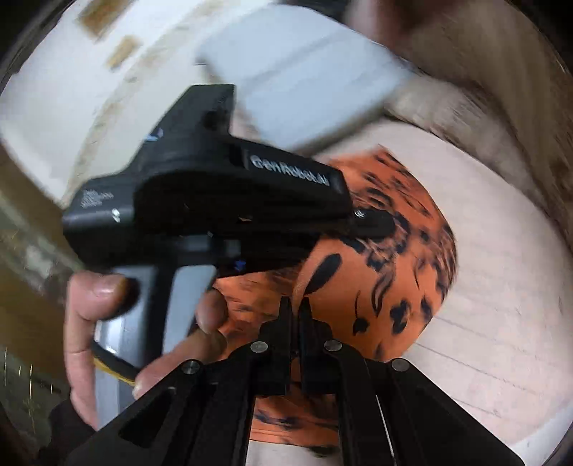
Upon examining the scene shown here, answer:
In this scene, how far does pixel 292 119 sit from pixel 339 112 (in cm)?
9.0

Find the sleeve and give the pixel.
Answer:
(376, 272)

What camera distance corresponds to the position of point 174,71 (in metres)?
0.545

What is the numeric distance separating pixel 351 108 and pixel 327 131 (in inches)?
2.52

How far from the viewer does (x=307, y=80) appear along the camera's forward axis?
0.339 m

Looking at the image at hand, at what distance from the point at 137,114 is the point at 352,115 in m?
0.859

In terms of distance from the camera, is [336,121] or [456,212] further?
[336,121]

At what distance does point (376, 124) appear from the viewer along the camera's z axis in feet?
1.203

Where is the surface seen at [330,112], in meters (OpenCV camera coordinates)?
(0.076, -0.238, 0.351)

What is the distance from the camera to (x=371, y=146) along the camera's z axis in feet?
1.116

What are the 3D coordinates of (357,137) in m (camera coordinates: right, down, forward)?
(0.132, -0.202, 0.379)

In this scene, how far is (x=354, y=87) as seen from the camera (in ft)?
1.046

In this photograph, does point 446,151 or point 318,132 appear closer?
point 446,151

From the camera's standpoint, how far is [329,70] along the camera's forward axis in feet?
1.054

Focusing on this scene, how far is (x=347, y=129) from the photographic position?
1.227 ft

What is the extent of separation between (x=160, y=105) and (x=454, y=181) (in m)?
0.961

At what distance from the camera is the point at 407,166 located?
0.272 m
